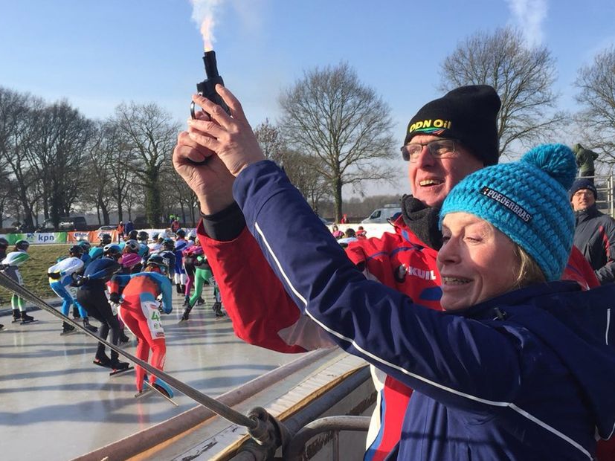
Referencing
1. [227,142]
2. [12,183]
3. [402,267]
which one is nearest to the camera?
[227,142]

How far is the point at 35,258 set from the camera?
22903 mm

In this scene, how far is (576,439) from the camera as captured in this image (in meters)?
0.84

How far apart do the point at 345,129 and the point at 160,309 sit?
98.6ft

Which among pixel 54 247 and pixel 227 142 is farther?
pixel 54 247

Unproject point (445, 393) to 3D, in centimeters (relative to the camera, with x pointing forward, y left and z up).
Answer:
(78, -21, -25)

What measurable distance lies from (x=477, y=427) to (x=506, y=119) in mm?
30979

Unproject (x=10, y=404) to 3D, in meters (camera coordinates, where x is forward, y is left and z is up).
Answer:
(5.87, 3.52, -2.07)

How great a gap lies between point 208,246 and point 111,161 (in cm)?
4294

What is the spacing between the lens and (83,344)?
28.1 ft

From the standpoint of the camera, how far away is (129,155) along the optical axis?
38.6m

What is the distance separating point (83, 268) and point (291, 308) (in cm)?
905

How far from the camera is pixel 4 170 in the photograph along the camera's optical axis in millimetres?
38895

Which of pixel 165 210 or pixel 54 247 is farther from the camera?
pixel 165 210

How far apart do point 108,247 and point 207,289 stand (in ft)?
18.3

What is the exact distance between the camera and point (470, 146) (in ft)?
5.48

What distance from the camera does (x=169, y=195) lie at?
131 ft

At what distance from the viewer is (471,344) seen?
0.76m

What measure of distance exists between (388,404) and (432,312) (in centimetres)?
56

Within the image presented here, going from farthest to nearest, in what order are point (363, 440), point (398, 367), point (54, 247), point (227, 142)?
point (54, 247), point (363, 440), point (227, 142), point (398, 367)

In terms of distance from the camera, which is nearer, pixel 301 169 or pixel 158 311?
pixel 158 311

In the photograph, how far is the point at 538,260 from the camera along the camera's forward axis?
99 centimetres

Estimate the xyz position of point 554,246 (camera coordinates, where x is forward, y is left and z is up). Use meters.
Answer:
(1.02, -0.50, -0.03)
